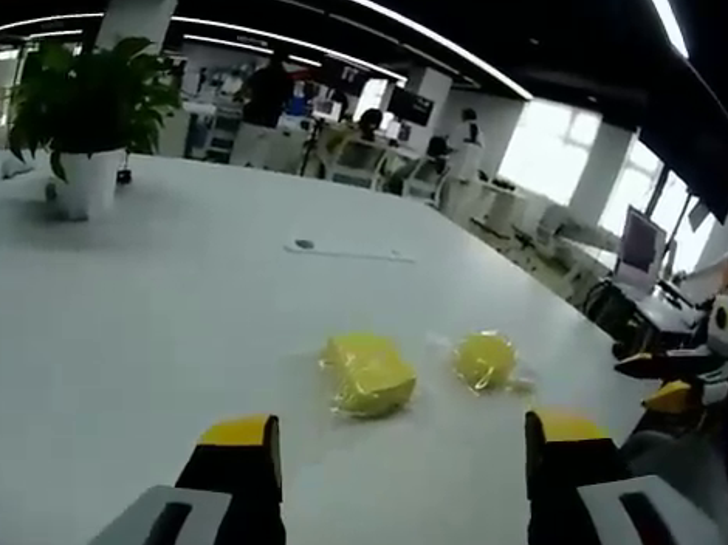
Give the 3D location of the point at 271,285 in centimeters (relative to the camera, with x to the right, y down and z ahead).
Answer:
(-14.0, 2.0, 48.4)

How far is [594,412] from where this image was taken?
0.394 m

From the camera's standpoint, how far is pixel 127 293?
0.348 meters

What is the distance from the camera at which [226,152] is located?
2.794 m

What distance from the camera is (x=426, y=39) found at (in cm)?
450.2

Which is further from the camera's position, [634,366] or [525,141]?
[525,141]

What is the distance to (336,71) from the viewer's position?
3.091 metres

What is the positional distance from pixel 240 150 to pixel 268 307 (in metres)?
2.717

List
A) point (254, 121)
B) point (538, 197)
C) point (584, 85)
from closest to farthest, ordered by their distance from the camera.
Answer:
point (254, 121) < point (584, 85) < point (538, 197)

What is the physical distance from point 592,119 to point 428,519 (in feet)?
19.012

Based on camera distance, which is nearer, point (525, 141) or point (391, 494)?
point (391, 494)

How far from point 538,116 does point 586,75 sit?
155.7 centimetres

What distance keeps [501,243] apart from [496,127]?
2.643 metres

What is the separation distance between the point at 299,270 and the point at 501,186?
5.038 m

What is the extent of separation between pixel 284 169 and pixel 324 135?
1.762 ft

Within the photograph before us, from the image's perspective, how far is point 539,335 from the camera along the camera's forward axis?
0.591 metres

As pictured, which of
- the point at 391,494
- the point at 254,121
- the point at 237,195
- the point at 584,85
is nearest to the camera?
the point at 391,494

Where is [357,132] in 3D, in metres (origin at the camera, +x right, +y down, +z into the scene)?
(-0.080, -1.165, 2.569)

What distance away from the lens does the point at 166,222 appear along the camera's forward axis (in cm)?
54.5

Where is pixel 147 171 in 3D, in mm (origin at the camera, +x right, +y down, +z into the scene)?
(-625, -277, 754)

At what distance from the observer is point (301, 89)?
4.859 meters

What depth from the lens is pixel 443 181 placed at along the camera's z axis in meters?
3.503

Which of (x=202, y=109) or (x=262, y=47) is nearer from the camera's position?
(x=202, y=109)
